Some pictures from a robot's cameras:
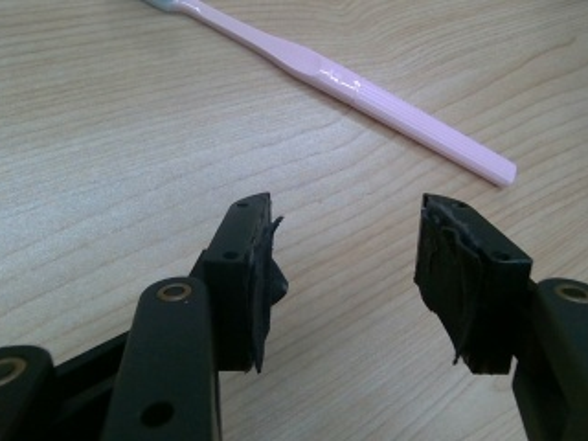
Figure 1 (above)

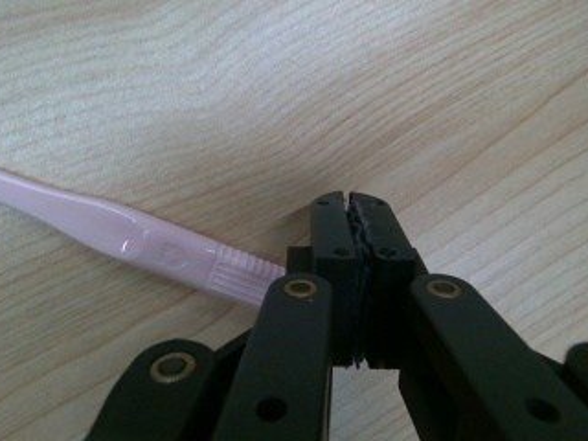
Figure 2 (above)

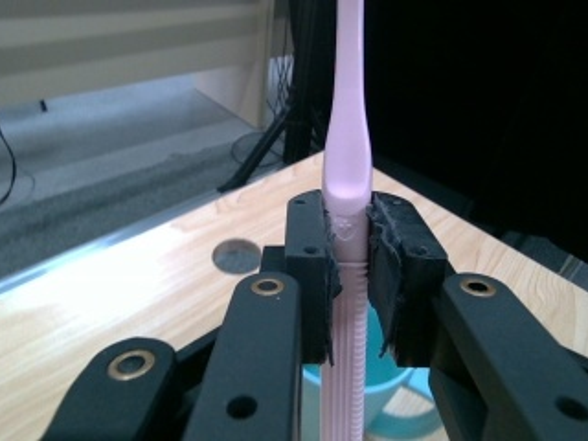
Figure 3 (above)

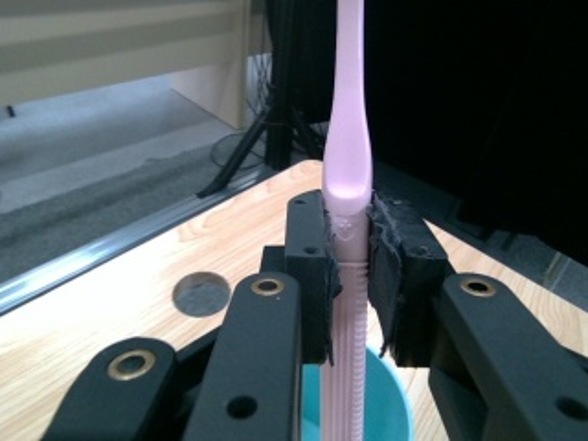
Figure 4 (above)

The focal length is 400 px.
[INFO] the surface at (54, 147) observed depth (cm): 167
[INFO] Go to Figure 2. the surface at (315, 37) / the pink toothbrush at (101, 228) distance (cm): 7
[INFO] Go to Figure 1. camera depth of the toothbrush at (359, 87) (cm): 16
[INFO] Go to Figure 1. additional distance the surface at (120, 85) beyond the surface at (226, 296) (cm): 6
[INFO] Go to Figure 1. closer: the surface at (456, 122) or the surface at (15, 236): surface at (15, 236)
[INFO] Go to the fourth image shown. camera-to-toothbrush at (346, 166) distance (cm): 10
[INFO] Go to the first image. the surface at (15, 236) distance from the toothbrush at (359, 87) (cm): 13
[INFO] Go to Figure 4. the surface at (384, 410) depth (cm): 21
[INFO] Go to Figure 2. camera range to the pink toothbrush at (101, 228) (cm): 10
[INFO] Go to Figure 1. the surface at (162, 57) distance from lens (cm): 14
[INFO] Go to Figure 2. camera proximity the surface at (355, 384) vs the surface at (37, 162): surface at (37, 162)
